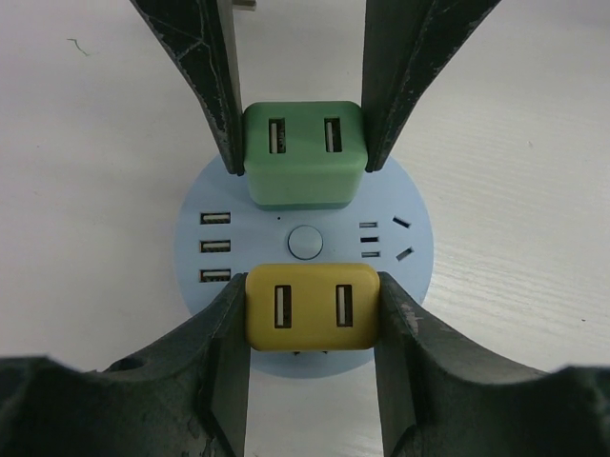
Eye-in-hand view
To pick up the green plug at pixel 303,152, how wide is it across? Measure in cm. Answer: around 3.9 centimeters
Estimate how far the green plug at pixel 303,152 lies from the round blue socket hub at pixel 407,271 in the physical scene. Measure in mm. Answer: around 73 millimeters
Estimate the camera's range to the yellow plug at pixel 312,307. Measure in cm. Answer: around 10.7 centimeters
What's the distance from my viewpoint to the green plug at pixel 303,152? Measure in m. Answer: around 0.130 meters
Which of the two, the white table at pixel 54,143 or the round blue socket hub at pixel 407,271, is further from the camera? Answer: the white table
